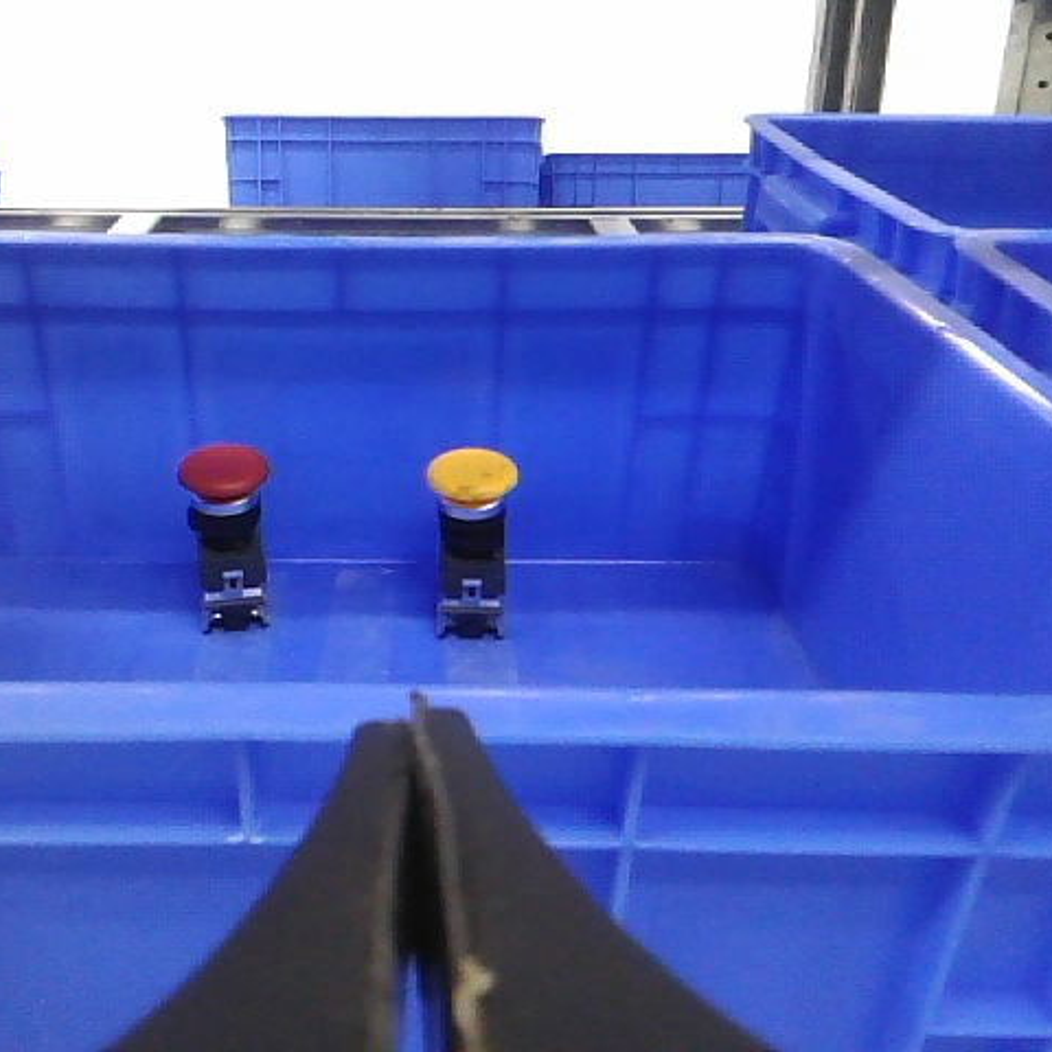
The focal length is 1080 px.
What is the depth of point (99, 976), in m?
0.220
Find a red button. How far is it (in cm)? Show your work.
Position in the image: (220, 472)
Opposite edges: (178, 473), (268, 473)
Apparent size = 268 − 178 = 90 px
Actual size ≈ 3.8 cm
Depth = focal length × actual size / apparent size = 1080 × 3.8 / 90 = 45.6 cm
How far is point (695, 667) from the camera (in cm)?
46.2
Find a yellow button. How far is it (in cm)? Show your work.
Position in the image: (474, 476)
Opposite edges: (428, 476), (518, 476)
Apparent size = 518 − 428 = 90 px
Actual size ≈ 3.7 cm
Depth = focal length × actual size / apparent size = 1080 × 3.7 / 90 = 44.4 cm
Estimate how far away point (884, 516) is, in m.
0.393
